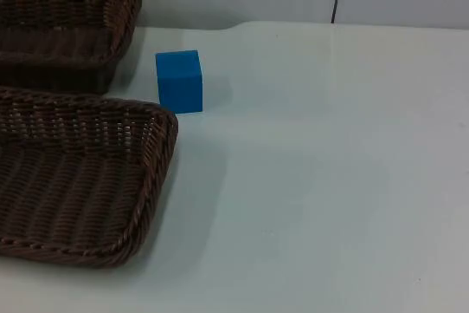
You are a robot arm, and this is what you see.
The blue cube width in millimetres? roughly 48 millimetres
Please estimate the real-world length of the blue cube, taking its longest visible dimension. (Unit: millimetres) roughly 68 millimetres
